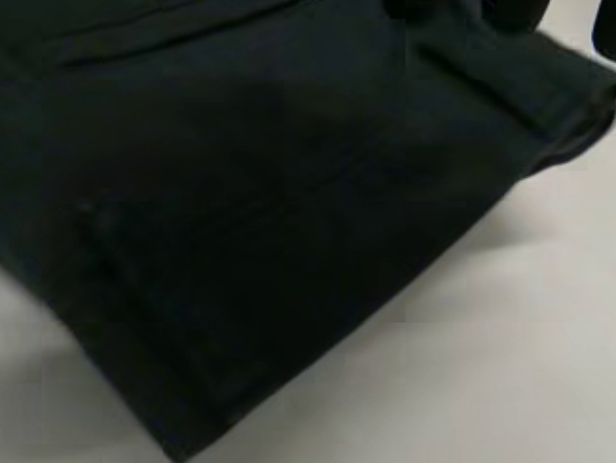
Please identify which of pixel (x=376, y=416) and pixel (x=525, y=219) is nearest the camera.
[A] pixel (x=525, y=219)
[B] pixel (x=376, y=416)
B
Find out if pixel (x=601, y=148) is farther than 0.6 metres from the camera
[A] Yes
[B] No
B
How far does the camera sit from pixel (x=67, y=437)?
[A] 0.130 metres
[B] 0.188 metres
B
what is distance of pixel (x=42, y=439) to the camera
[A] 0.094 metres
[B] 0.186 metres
B
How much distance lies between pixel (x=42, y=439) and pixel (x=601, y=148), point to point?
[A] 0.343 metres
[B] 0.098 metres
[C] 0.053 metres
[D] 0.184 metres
A
